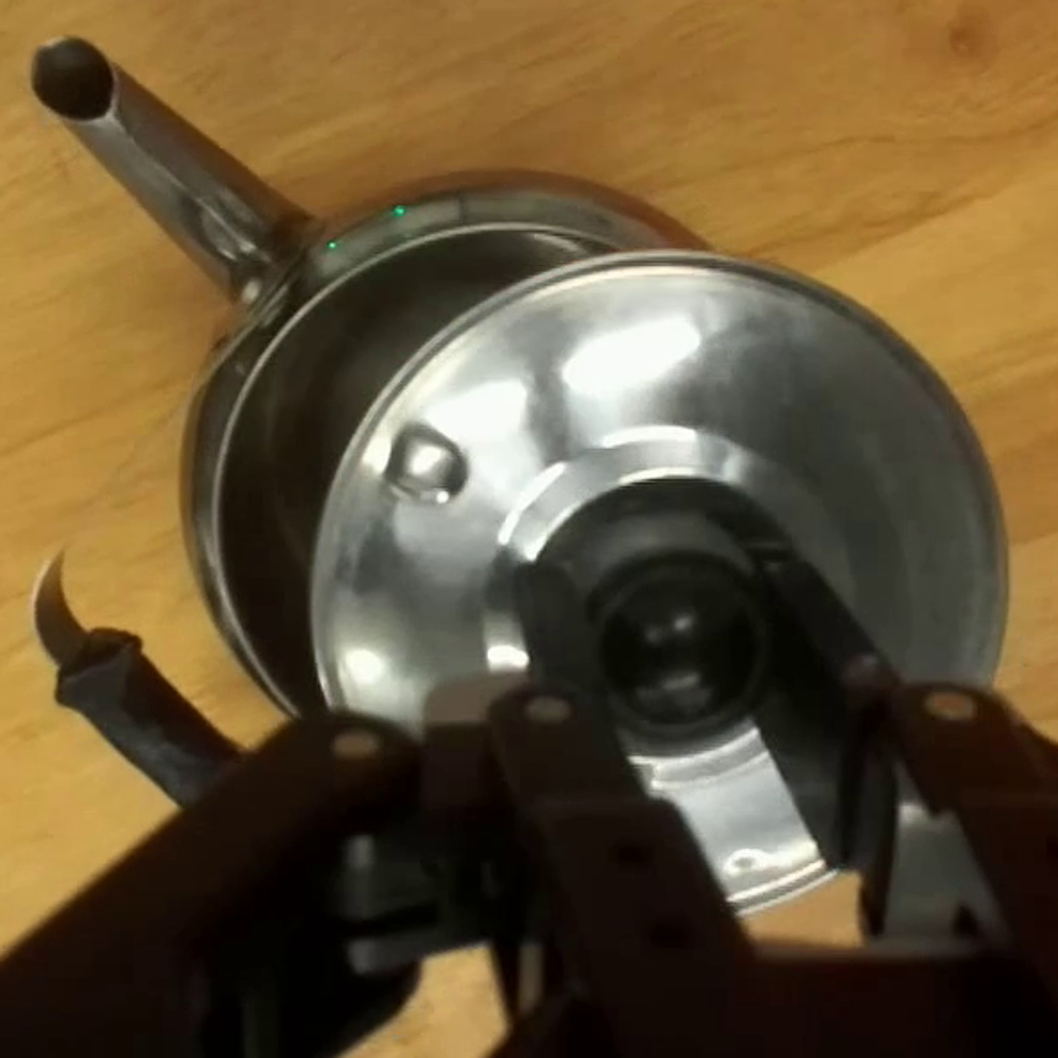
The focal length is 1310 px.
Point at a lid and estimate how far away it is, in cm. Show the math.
Location: (667, 365)
Edges: (325, 503), (981, 454)
Apparent size = sqrt((981 - 325)**2 + (503 - 454)**2) = 658 px
Real size ~ 8.9 cm
Distance from the camera = focal length * real size / apparent size = 1310 * 8.9 / 658 = 17.7 cm
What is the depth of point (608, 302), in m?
0.17
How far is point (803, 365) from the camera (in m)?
0.17
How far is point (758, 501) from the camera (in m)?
0.17
